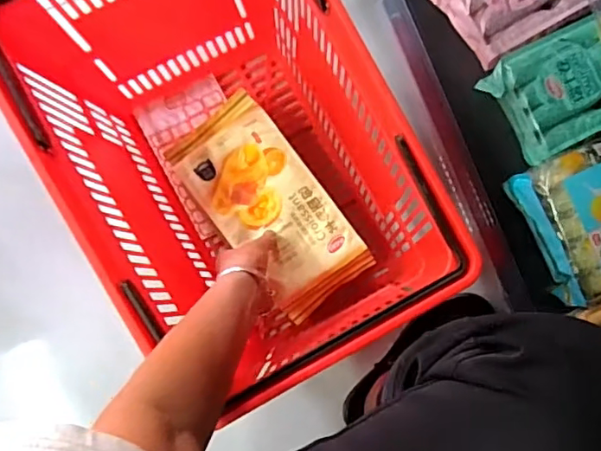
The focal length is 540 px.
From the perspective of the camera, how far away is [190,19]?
2.459 ft

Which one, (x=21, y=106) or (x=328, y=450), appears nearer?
(x=328, y=450)

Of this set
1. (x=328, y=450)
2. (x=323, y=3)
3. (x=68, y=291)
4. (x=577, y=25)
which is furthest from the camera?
(x=68, y=291)

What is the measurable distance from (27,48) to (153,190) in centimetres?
19.6

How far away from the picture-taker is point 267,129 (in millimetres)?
750

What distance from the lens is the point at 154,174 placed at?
31.64 inches

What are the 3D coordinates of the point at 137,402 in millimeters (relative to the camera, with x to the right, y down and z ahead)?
(-110, 125, 393)

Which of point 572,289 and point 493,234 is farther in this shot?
point 493,234

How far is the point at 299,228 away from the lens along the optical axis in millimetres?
719

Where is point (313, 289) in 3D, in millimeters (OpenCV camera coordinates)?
(21, 86, 716)

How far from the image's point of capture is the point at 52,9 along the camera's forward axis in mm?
656

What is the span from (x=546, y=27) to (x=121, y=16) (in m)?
0.496

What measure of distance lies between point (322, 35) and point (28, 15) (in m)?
0.293

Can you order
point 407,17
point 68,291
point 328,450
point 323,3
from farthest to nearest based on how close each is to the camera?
point 68,291 → point 407,17 → point 323,3 → point 328,450

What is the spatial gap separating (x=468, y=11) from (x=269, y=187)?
32.9 cm

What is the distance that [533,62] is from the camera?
65.8 centimetres

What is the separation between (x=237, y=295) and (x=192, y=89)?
1.229 ft

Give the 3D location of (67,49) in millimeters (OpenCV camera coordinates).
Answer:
(-247, -187, 706)

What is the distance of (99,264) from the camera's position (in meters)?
0.552

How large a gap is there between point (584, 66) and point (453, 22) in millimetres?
172

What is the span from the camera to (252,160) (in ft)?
2.439

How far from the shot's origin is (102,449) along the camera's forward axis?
0.963ft

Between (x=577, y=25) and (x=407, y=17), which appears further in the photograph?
(x=407, y=17)
